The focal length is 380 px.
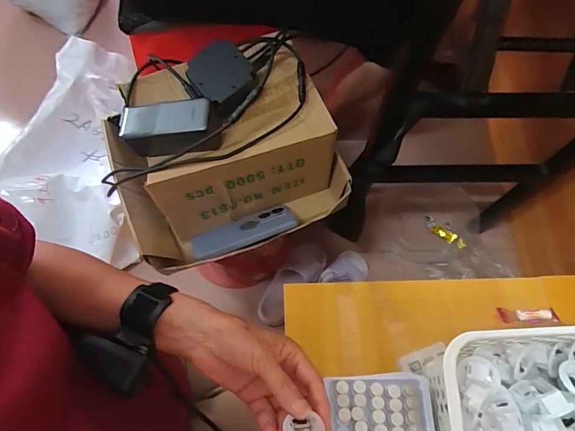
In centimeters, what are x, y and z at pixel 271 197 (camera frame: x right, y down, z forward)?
(-2.5, -2.7, 60.7)

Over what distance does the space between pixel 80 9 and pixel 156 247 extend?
1.007 meters

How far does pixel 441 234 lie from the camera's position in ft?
3.260

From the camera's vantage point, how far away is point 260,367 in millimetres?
290

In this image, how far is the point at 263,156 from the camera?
511 mm

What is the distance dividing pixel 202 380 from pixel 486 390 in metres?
0.327

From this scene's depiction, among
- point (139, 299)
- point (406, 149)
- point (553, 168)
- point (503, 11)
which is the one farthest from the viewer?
point (406, 149)

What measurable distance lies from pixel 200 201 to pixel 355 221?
324 mm

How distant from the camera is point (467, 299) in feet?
1.428

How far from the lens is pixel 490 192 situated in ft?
3.437

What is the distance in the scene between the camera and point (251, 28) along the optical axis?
639mm

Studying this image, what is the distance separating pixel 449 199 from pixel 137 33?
811 mm

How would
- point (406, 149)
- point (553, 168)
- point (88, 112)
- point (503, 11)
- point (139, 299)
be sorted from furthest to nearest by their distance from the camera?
point (406, 149) → point (88, 112) → point (553, 168) → point (503, 11) → point (139, 299)

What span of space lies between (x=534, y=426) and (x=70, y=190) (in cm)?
92.2

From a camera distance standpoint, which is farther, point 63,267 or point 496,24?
point 496,24

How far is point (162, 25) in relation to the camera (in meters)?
0.621

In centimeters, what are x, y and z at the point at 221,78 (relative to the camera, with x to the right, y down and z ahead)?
(-8.9, -18.1, 52.6)

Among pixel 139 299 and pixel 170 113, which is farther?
pixel 170 113

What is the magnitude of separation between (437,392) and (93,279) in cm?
32.4

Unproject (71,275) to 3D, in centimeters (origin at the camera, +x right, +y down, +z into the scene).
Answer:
(-19.0, 5.4, 33.0)

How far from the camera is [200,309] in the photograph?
0.319 meters

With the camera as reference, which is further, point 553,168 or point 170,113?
point 553,168

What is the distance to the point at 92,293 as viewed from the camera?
32.7 cm
